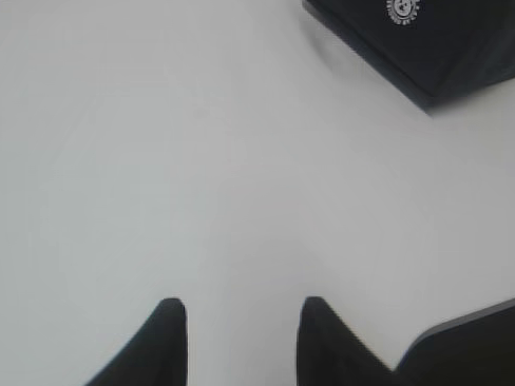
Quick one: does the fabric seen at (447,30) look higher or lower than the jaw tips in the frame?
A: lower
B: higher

B

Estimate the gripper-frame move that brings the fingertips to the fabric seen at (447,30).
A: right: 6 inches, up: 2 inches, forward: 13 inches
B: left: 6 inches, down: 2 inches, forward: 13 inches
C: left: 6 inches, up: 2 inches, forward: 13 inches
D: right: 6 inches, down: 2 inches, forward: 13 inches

A

